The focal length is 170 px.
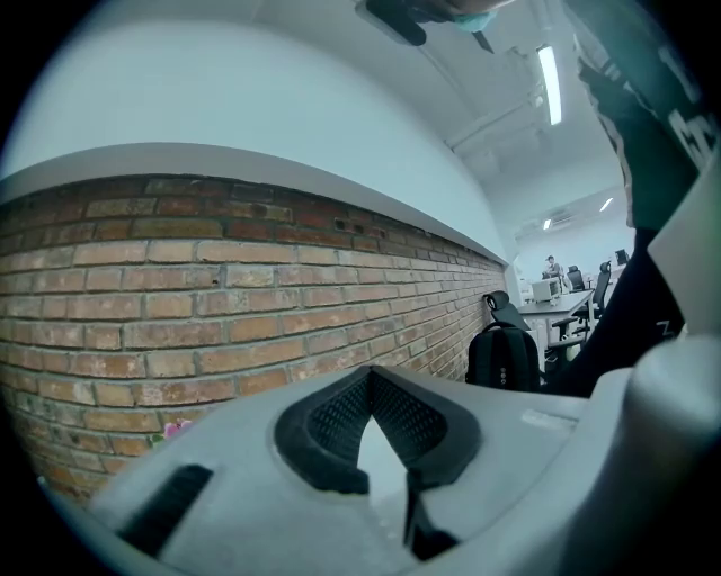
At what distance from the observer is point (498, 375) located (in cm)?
57.9

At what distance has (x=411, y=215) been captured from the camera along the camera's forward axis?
2.087 feet

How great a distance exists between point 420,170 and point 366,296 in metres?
0.701

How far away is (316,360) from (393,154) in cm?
80.3

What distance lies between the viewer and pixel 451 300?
902 millimetres

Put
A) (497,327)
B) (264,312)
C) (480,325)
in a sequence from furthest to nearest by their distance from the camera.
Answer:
(480,325), (497,327), (264,312)

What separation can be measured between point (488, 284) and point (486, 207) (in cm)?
135.9

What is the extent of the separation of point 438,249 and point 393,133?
0.674 m

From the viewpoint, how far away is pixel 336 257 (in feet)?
1.633

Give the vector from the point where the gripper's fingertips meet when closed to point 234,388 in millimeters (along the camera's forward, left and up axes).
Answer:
(162, 279, -162)

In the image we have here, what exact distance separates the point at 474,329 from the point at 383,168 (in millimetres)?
1159

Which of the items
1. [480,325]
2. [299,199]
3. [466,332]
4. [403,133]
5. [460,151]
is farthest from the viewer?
[460,151]

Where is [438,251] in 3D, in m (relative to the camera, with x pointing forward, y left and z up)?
(0.929, -0.428, 0.201)

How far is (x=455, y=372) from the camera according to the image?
0.806m

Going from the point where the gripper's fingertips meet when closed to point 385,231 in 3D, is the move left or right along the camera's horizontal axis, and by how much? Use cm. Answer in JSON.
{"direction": "right", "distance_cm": 7.7}

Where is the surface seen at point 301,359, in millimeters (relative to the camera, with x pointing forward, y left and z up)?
(375, 152, -176)

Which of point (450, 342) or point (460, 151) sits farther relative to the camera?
point (460, 151)

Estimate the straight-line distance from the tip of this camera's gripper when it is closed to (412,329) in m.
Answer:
0.577

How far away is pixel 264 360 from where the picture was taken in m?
0.325

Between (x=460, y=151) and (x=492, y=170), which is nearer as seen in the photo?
(x=460, y=151)

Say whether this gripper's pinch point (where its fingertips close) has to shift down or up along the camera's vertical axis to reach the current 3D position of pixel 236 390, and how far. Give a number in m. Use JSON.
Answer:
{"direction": "down", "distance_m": 0.167}

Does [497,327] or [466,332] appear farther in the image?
[466,332]

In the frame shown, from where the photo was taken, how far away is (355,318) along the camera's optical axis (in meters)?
0.494

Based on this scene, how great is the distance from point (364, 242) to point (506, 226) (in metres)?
3.259

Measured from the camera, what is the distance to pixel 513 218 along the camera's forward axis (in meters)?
2.340

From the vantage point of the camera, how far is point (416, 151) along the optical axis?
31.09 inches

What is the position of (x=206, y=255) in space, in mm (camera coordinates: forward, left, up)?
(290, 345, 66)
